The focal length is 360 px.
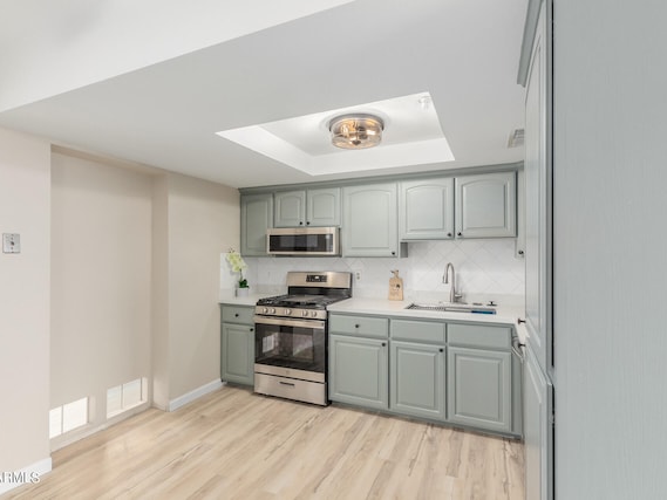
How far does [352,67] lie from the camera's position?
1436 millimetres

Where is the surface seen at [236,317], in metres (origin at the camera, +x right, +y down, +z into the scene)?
(-1.00, 0.70, 3.70)

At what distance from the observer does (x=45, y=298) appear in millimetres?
2284

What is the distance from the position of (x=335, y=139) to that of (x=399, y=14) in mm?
1407

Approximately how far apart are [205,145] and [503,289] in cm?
271

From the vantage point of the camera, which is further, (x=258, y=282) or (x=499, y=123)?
(x=258, y=282)

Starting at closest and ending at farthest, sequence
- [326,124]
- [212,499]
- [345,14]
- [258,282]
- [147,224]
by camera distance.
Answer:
[345,14] < [212,499] < [326,124] < [147,224] < [258,282]

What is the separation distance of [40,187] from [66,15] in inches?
45.3

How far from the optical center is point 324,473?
226cm

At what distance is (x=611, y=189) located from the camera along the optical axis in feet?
1.71

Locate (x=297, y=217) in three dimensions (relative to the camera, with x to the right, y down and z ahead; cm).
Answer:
(-38, -34, 377)

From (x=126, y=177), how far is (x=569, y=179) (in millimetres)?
3293

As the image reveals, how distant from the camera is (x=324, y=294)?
3863 mm

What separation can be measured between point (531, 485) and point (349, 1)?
167 centimetres

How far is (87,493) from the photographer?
81.4 inches

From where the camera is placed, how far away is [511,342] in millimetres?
2600

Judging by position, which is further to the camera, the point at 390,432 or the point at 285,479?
the point at 390,432

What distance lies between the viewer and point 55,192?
256cm

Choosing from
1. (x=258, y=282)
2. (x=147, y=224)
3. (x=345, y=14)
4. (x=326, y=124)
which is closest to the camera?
(x=345, y=14)

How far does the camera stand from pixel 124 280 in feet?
10.1

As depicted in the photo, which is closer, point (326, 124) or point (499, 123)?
point (499, 123)

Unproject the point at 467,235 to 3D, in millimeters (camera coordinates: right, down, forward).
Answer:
(1140, -120, 3070)

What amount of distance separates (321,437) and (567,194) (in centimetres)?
256
